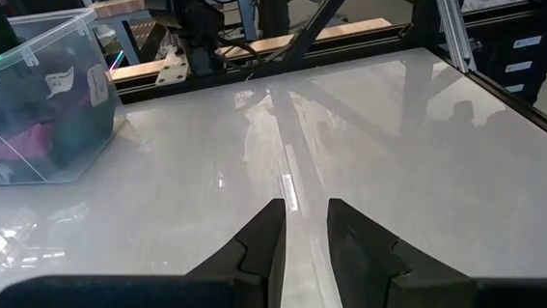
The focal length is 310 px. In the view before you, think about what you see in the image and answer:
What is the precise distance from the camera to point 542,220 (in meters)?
0.232

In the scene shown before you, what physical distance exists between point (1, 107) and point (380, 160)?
14.65 inches

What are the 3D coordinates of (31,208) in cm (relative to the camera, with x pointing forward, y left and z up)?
(34.4, 26.5, -5.9)

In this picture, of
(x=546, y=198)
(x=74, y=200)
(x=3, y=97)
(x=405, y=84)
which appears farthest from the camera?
(x=405, y=84)

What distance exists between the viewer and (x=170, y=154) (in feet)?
1.256

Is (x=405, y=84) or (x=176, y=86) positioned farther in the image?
(x=176, y=86)

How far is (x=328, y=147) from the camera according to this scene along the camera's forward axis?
0.344 m

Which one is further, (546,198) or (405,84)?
(405,84)

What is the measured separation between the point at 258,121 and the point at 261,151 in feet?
0.210

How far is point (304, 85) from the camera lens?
0.466 metres

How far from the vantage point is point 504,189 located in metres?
0.261

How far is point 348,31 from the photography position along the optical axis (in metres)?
0.590

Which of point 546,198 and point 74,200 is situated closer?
point 546,198

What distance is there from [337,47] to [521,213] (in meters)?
0.361

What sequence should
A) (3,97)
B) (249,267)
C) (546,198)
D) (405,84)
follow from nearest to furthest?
(249,267) < (546,198) < (3,97) < (405,84)

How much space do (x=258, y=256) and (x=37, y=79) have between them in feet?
1.181

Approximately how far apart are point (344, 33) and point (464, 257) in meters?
0.467

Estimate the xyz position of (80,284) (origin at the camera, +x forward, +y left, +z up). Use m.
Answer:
(0.034, 0.021, -0.014)

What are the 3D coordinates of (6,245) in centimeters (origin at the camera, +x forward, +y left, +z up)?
(30.6, 26.1, -8.9)

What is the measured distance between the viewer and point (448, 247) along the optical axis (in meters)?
0.228

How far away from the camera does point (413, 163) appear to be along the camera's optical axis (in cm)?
30.4

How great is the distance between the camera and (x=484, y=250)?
221 mm

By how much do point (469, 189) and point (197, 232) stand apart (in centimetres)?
24.3
